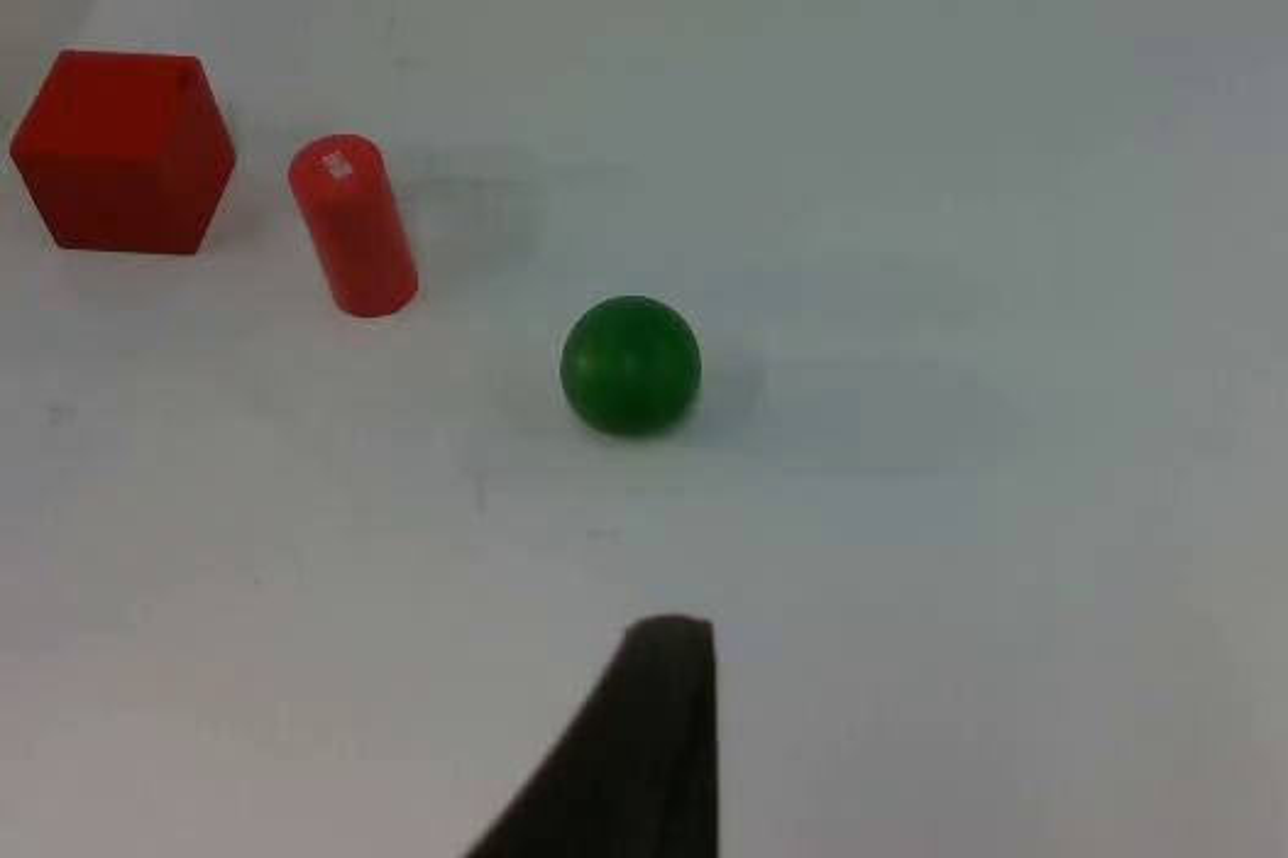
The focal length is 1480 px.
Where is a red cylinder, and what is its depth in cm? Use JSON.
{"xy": [353, 223], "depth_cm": 46.9}
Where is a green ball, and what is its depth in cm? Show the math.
Position in the image: (631, 365)
Edge pixels: (630, 297), (630, 438)
Apparent size = 438 − 297 = 141 px
True size ≈ 4.4 cm
Distance from the camera = focal length × true size / apparent size = 1480 × 4.4 / 141 = 46.2 cm
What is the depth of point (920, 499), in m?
0.457
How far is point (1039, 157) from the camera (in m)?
0.555
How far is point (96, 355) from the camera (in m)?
0.492
